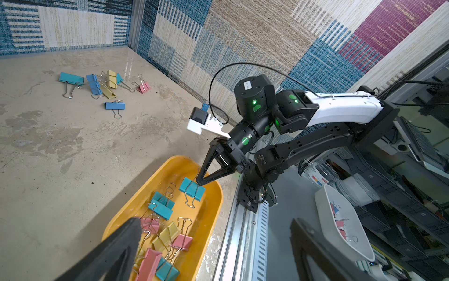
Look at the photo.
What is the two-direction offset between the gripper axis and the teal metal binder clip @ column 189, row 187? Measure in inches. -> You'd move 2 inches to the left and 6 inches down.
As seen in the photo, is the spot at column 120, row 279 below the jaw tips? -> Yes.
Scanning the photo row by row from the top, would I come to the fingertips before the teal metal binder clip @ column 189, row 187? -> No.
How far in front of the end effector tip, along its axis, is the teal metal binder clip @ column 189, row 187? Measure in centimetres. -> Around 19 centimetres to go.
